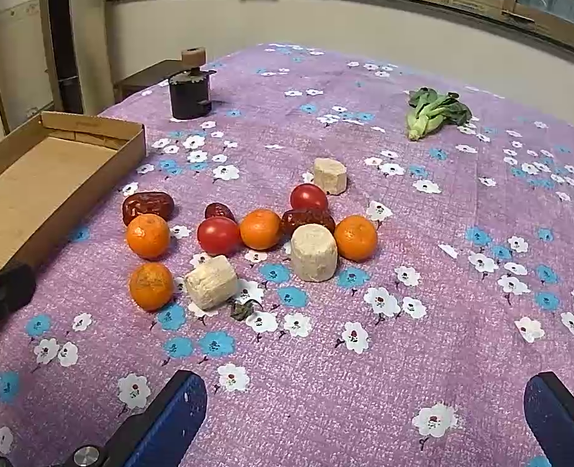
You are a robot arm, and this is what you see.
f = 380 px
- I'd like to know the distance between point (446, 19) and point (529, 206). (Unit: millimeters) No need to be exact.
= 1071
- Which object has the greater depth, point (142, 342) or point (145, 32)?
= point (145, 32)
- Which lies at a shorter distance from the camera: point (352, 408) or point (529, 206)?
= point (352, 408)
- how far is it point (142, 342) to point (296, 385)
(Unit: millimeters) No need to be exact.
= 106
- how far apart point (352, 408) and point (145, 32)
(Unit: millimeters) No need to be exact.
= 2099
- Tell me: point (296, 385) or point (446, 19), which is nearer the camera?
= point (296, 385)
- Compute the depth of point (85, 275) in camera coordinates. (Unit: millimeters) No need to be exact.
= 282
